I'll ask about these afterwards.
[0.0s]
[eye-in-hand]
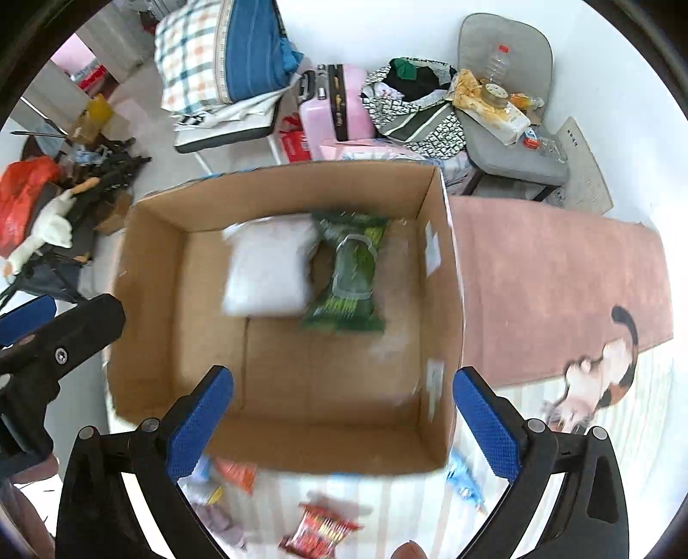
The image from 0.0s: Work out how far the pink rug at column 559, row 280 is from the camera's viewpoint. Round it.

27 cm

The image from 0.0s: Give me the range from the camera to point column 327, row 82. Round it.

64 cm

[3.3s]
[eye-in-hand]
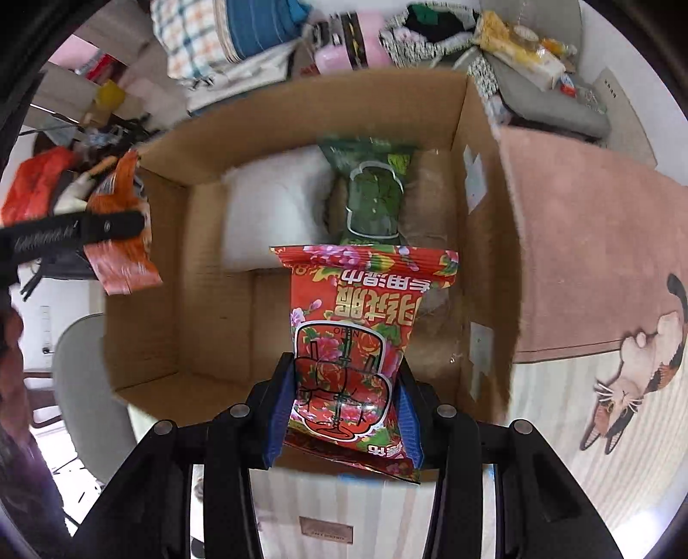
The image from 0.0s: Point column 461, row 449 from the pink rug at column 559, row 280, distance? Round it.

26 cm

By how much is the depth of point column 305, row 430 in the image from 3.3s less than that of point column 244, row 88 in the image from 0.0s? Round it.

51 cm

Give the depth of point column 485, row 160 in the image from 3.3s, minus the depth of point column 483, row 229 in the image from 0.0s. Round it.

-16 cm

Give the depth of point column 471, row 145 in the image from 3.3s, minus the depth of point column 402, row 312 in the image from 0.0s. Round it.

-13 cm

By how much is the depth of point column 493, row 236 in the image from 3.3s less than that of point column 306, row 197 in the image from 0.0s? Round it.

12 cm

